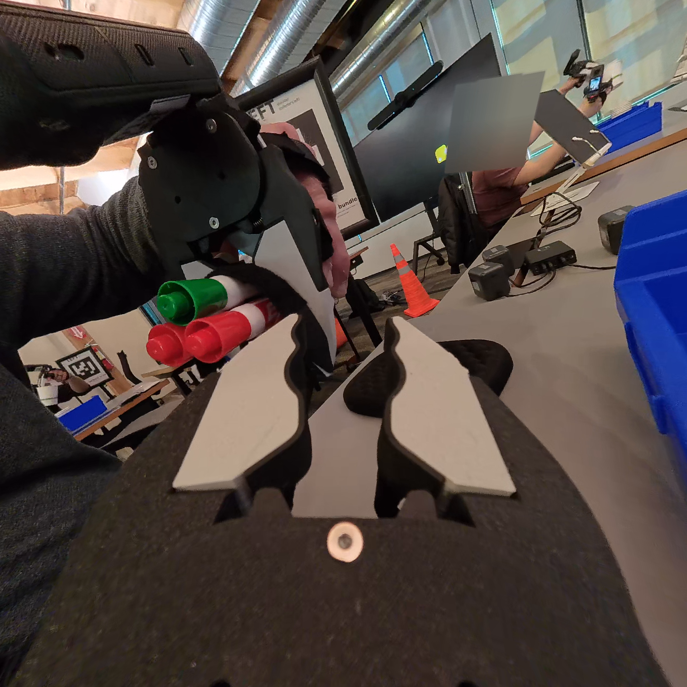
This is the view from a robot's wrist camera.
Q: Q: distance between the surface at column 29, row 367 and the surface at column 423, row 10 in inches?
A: 203.1 in
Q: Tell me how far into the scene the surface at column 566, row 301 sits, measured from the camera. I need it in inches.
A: 13.6 in
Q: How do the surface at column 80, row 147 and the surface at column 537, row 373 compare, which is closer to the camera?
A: the surface at column 80, row 147
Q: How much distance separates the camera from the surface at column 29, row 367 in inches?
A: 76.0 in
